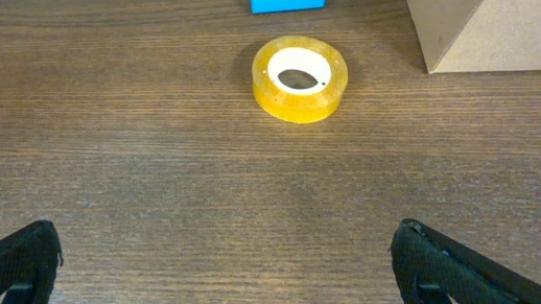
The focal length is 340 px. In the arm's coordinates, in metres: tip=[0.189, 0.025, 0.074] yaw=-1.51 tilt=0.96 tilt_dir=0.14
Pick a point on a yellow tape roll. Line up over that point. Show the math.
Yellow tape roll: pixel (302, 106)
Where the gripper would land: (247, 266)
Error right in the image: about 0.034 m
Error up in the image: about 0.083 m
Image right, in the arm's axes = (cos(yaw), sin(yaw)) = (cos(-1.51), sin(-1.51)) = (0.061, -0.998)
Image up, in the arm's axes = (-sin(yaw), cos(yaw)) = (0.998, 0.061)
Move = error right * image right + error up * image up = 0.034 * (0.061, -0.998) + 0.083 * (0.998, 0.061) = (0.085, -0.029) m
Target = tip + move = (0.189, 0.025) + (0.085, -0.029) = (0.274, -0.004) m
Length of the move = sqrt(0.085^2 + (-0.029)^2) = 0.090 m
Lined up to begin with (within 0.02 m)? 0.090 >= 0.02, so no
